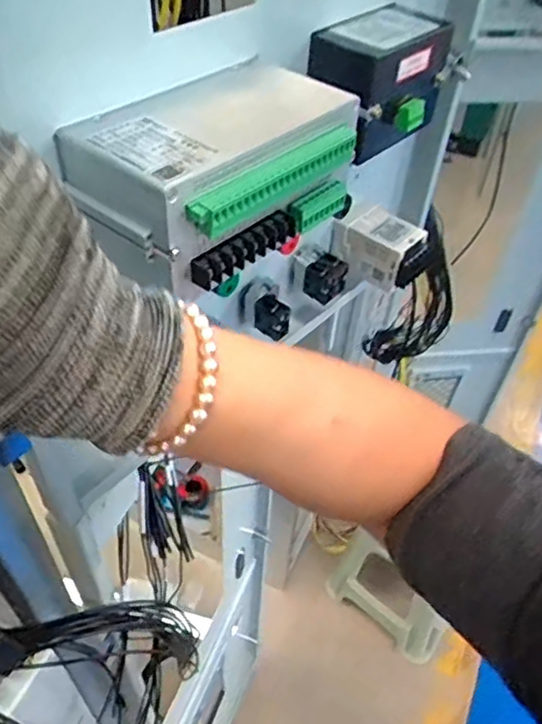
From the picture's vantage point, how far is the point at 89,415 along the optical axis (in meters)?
0.19

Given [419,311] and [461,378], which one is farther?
[461,378]

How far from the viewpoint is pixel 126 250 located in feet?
1.00

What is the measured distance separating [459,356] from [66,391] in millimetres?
2214

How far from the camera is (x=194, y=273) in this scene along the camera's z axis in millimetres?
312

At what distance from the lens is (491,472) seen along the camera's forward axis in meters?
0.29

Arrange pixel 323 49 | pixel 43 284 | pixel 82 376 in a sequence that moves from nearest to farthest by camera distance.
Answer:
pixel 43 284 < pixel 82 376 < pixel 323 49

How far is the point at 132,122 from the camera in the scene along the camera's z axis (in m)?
0.32

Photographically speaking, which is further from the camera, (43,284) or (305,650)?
(305,650)

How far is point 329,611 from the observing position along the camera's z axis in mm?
1945

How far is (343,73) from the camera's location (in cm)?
41.9

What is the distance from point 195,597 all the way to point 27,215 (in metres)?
2.16

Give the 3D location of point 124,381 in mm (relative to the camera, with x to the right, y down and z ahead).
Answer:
(-47, 6, 195)

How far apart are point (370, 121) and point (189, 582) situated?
1.97 meters

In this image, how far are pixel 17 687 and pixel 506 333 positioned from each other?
2037 mm

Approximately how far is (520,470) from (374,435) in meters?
0.08

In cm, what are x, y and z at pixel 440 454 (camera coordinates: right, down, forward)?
(8.5, 4.6, 30.5)

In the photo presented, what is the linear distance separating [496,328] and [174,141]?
6.669 feet

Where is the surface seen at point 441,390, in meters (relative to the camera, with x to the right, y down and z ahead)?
(0.674, 0.112, 2.425)

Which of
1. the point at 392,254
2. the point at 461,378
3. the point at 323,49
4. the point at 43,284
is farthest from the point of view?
the point at 461,378

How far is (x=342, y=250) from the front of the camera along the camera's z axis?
58.9 centimetres

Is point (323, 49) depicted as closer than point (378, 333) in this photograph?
Yes

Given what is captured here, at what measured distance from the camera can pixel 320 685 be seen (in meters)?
1.91
